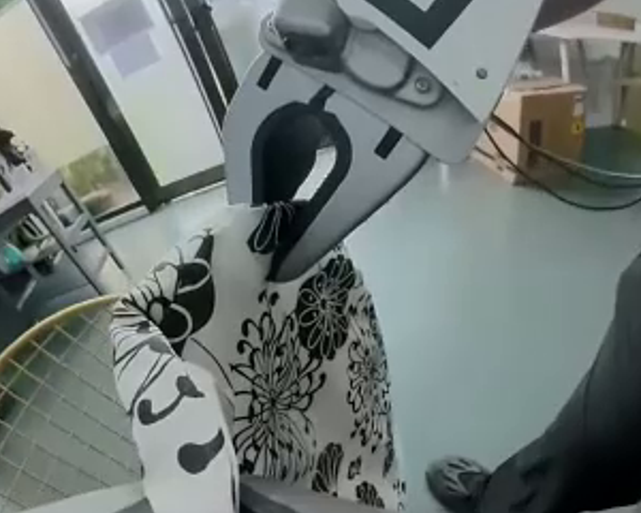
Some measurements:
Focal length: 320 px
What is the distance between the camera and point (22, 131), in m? About 1.68 metres.
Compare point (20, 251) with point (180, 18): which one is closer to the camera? Point (20, 251) is nearer the lens.
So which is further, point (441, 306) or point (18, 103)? My answer is point (18, 103).
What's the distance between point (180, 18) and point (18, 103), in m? roughly 1.29 metres
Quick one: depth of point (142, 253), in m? I'd estimate 1.84 metres.
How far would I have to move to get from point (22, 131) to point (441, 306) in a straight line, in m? They're about 2.81 metres apart.
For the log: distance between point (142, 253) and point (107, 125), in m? The distance is about 0.97 metres.
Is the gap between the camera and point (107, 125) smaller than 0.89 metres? no
